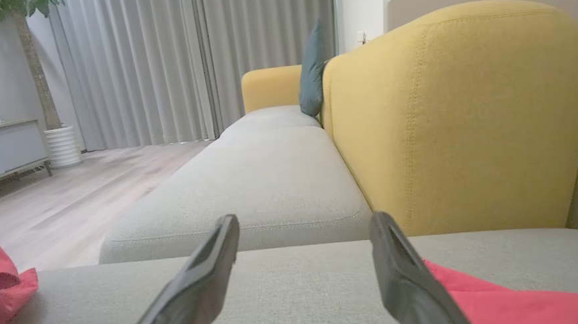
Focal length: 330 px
If I'm looking through this camera, how far away is the spot at <500, 205>? (in m)
0.51 m
Which sits closer to the camera, the yellow backrest at <457, 112> or the spot at <75, 132>, in this frame?
the yellow backrest at <457, 112>
Along the viewing direction, how far away is the spot at <182, 138>? (in m)
3.89 m
Which would the camera see as farther away: the spot at <521, 226> or the spot at <155, 111>?
the spot at <155, 111>
Determine whether the spot at <55, 43> is located at a distance greater than 5 m from the camera. True or false?
false
How far away does the spot at <520, 274> sit from the point where this was shot? (in m)
0.32 m
Kindly provide the distance between the spot at <521, 226> and the yellow backrest at <457, 112>. (in m)
0.23 m
